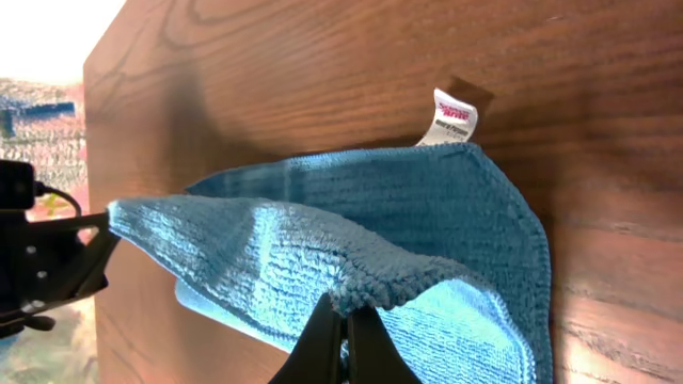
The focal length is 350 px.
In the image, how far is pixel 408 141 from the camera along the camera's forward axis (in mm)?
174

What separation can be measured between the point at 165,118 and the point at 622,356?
44.9cm

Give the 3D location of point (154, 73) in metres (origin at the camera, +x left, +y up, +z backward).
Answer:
(0.235, 0.150, -0.439)

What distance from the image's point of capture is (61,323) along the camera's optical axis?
3.184 feet

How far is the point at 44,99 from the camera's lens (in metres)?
0.92

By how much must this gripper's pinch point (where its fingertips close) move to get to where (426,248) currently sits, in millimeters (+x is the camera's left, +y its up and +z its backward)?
(-42, 8, -69)

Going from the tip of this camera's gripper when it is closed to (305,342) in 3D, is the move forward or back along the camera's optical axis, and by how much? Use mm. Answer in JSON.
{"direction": "back", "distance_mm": 30}

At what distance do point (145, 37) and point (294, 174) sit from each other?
0.37 metres

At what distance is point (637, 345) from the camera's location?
0.375ft

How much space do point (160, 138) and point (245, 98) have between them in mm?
210

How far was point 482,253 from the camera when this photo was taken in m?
0.14

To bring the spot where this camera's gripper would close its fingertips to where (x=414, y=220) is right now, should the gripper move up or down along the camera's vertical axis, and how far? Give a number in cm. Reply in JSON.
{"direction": "up", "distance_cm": 2.0}

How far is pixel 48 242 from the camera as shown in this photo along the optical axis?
26.9 centimetres

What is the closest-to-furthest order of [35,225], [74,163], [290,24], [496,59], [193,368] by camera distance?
[496,59] → [290,24] → [35,225] → [193,368] → [74,163]

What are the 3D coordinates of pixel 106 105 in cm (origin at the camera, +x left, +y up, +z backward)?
(42.9, 15.8, -63.5)

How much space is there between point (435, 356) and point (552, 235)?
0.242ft

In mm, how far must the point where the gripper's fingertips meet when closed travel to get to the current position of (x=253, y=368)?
241

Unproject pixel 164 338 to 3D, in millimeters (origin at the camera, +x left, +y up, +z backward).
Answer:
(231, -197, -457)

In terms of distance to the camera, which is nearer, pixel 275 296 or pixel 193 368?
pixel 275 296

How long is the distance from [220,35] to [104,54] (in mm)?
463

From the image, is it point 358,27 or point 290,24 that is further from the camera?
point 290,24

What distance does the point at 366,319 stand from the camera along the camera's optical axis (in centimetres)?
7.4

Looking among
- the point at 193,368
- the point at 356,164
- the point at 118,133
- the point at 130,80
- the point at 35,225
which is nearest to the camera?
the point at 356,164

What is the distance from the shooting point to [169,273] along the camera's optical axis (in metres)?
0.43

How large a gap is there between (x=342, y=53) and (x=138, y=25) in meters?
0.42

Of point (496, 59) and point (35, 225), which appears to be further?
point (35, 225)

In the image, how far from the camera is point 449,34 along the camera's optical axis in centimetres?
15.6
